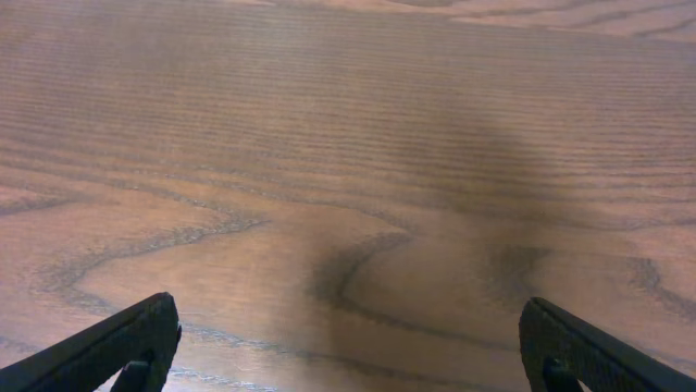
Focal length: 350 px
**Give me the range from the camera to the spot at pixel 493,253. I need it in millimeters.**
Depth: 193 millimeters.

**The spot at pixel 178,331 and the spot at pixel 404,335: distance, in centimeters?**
Looks like 11.1 centimeters.

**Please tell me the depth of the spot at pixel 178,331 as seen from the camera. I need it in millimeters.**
Roughly 99 millimeters from the viewpoint.

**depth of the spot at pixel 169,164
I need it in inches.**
Looks like 8.3 inches.

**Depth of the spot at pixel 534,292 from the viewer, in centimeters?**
Around 18.4 centimeters.

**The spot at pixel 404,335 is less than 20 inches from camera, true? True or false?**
True.

